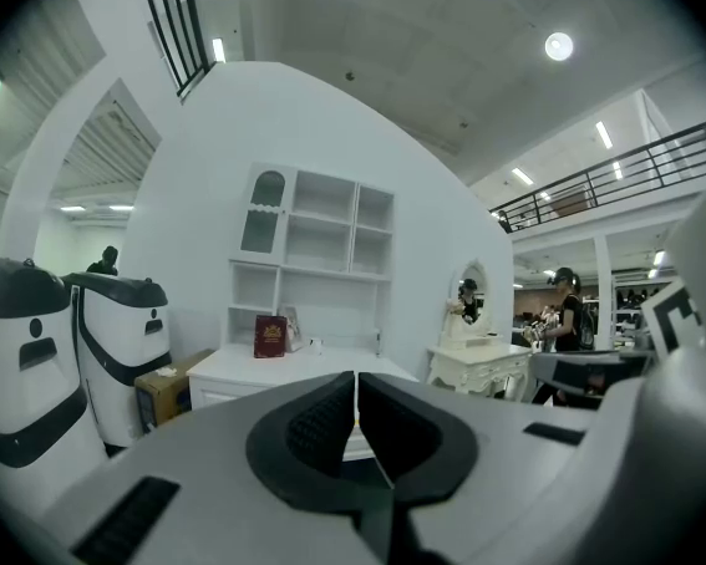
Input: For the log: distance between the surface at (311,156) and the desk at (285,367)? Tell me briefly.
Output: ~5.1 ft
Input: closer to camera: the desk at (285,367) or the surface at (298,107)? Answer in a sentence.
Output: The desk at (285,367) is nearer.
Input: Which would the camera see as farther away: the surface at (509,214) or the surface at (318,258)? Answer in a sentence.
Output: That's the surface at (509,214).
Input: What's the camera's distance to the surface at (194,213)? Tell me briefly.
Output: 3.7 ft, roughly.
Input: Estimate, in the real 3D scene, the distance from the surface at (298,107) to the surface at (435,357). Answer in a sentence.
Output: They're about 8.5 ft apart.
